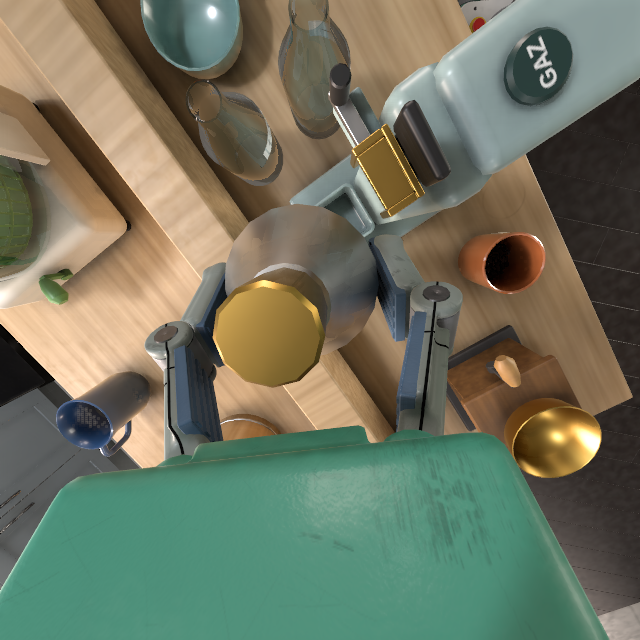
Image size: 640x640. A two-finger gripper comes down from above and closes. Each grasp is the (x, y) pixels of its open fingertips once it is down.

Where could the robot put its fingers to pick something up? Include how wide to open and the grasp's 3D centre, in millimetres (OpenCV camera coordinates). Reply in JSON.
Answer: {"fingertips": [[481, 291], [492, 230]], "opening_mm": 90, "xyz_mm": [250, -88, 436]}

